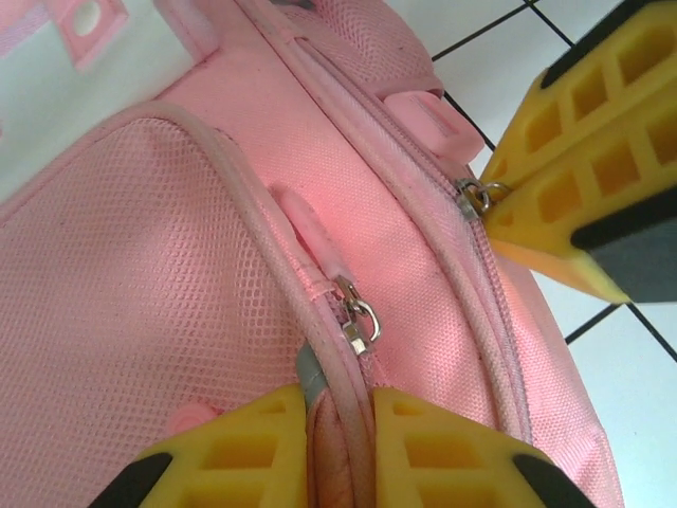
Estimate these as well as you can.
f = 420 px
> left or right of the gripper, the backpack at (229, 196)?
left
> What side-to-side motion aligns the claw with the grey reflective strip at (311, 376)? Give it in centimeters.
0.6 cm to the left
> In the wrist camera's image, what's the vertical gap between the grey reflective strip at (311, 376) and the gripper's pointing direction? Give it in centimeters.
1.3 cm up
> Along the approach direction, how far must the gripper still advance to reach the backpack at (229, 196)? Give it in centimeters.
around 3.0 cm
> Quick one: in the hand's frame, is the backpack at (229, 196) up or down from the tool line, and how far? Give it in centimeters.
4.0 cm up
